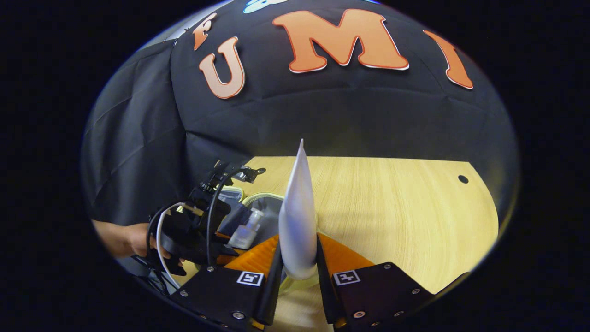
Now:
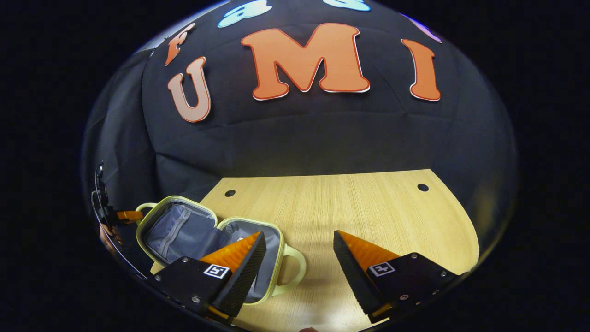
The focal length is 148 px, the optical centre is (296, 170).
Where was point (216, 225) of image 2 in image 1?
[242, 200]
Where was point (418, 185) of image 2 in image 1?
[459, 176]
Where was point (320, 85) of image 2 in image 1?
[359, 59]
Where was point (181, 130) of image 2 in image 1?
[213, 107]
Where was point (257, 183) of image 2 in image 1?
[291, 163]
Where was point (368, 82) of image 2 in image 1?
[406, 61]
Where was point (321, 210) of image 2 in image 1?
[359, 193]
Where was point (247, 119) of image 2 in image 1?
[284, 93]
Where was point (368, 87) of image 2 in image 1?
[407, 66]
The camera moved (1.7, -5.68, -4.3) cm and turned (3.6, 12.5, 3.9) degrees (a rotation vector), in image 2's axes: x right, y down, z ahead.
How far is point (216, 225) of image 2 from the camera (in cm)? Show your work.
Match in image 1: (242, 200)
Lens distortion: too large to triangulate
Depth by eye ≈ 35.7 cm
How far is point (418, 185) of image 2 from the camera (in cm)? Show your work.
Match in image 1: (459, 176)
Lens distortion: too large to triangulate
Depth by eye ≈ 46.2 cm
